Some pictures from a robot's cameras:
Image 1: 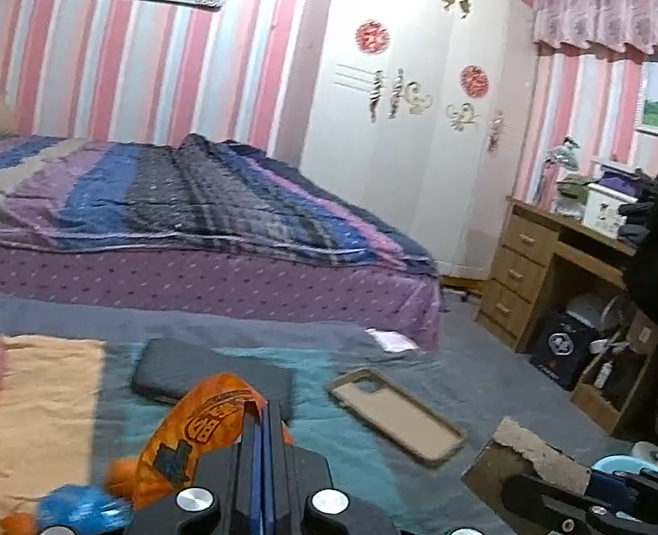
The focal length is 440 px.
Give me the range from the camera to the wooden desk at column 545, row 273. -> Around 2.01 metres
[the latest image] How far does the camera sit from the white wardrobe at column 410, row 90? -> Around 2.40 metres
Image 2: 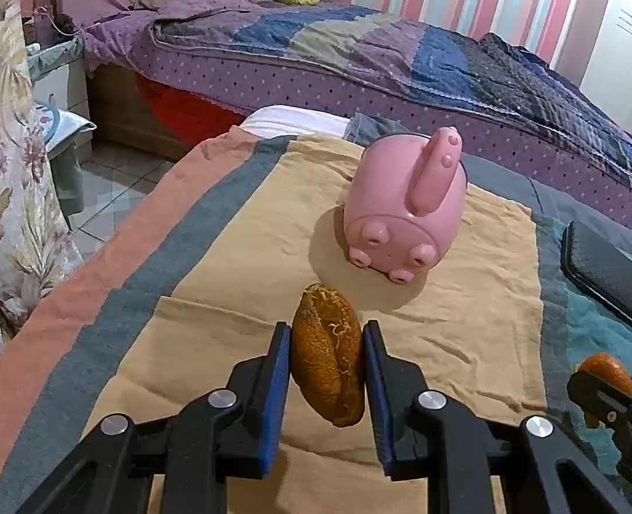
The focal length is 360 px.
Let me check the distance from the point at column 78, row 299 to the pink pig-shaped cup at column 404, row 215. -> Around 0.18 metres
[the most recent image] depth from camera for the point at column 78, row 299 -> Around 0.16 metres
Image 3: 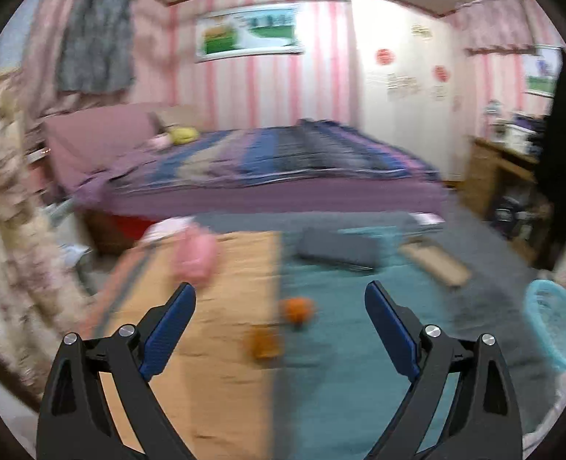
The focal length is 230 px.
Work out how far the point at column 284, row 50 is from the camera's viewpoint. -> Around 2.05 metres
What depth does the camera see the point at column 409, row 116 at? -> Around 1.87 metres
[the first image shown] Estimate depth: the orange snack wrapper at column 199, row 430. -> Around 0.12 metres
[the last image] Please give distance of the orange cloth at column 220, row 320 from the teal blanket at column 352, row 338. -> Around 0.17 metres
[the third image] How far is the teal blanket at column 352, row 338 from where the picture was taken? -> Around 0.24 metres
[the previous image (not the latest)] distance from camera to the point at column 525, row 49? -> Around 1.90 metres
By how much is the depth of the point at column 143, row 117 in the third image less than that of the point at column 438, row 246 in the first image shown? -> 1.03 metres
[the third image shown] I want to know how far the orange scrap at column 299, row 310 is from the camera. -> Around 0.27 metres
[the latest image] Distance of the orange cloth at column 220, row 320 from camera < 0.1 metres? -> Nope
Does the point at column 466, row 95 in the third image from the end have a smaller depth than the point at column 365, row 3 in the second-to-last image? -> Nope
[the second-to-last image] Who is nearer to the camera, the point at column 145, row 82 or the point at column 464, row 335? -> The point at column 464, row 335
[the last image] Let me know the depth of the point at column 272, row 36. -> Around 1.95 metres
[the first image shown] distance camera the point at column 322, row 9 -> Around 2.22 metres
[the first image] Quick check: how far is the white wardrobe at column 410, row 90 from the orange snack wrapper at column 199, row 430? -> Around 2.57 metres
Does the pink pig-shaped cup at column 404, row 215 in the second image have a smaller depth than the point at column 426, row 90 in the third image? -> Yep
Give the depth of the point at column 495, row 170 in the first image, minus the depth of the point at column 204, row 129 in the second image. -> 1.84 metres
